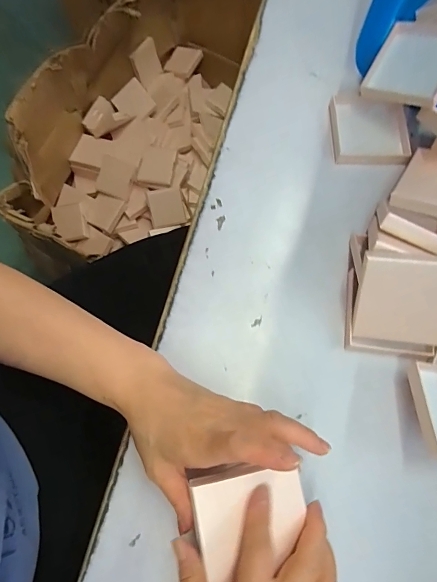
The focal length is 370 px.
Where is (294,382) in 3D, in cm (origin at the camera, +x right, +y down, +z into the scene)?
(7.0, 8.5, 33.0)

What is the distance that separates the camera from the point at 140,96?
3.165ft

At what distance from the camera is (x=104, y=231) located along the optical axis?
0.90m

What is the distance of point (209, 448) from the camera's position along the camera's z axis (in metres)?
0.23

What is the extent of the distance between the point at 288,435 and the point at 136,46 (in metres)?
1.01

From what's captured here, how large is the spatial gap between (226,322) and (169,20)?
3.138 ft

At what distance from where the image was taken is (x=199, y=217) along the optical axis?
1.238ft

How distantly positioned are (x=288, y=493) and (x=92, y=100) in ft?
3.18

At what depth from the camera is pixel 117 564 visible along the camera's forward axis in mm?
268

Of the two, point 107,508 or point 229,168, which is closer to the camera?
point 107,508

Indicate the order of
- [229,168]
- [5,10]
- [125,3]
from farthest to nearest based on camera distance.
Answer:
1. [5,10]
2. [125,3]
3. [229,168]

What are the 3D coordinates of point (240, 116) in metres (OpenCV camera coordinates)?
(0.025, -0.182, 0.423)

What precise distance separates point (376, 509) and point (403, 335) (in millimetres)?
149

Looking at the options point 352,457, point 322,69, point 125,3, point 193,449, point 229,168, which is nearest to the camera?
point 193,449

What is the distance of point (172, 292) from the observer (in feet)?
1.14

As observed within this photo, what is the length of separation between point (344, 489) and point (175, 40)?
1.15m

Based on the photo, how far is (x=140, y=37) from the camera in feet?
3.19

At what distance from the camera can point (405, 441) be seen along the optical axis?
0.30 metres

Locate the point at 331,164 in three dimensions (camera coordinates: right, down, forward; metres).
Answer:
(0.118, -0.129, 0.401)

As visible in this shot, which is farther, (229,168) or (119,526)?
(229,168)

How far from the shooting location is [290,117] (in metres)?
0.42

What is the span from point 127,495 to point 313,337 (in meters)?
0.21

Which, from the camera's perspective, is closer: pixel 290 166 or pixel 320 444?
pixel 320 444
